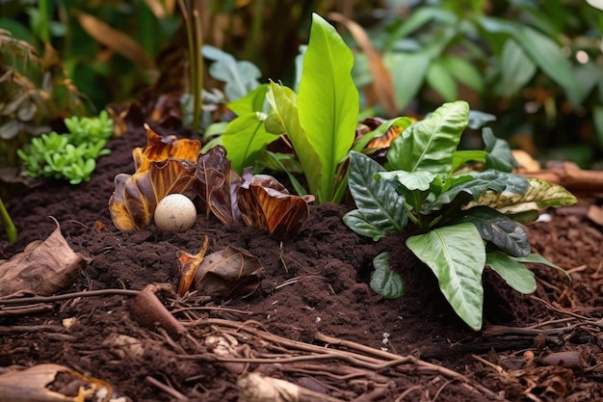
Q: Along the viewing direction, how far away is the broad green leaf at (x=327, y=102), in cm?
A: Roughly 116.3 cm
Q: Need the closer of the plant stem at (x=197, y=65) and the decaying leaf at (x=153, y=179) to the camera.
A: The decaying leaf
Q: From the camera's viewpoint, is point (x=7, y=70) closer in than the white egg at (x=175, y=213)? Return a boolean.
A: False
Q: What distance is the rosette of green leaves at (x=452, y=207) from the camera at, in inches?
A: Roughly 44.1 in
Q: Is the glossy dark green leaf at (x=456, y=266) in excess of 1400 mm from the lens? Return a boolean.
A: False
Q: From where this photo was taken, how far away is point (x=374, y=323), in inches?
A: Roughly 41.3 in
